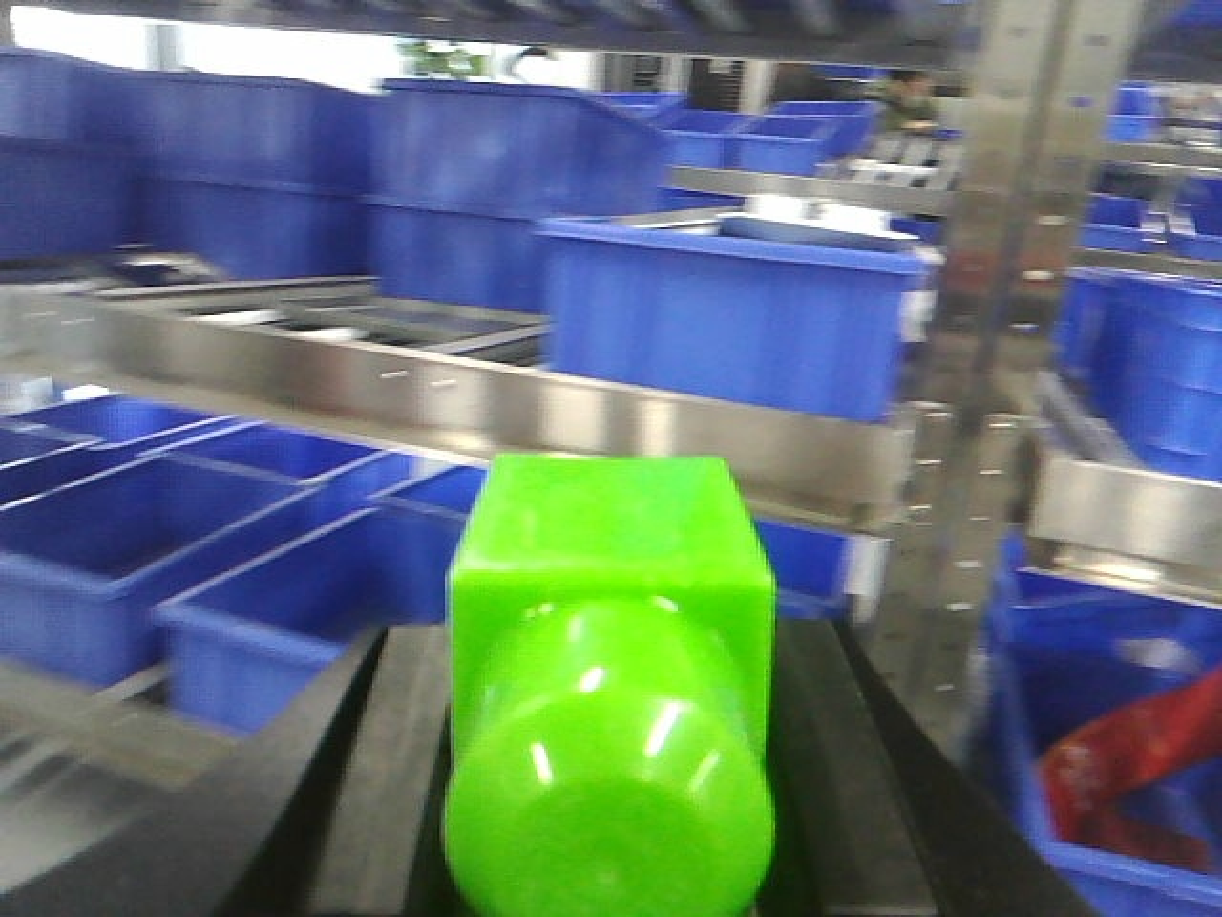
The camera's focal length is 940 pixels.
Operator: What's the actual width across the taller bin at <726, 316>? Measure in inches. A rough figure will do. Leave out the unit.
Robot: 6
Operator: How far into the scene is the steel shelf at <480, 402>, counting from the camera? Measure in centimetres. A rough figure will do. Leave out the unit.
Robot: 95
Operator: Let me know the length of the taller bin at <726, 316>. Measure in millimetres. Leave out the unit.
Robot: 331
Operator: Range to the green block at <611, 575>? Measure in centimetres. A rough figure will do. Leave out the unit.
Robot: 9
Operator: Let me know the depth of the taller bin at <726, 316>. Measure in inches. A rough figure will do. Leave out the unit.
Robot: 35
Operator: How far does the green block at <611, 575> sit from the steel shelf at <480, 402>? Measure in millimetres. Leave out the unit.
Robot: 870
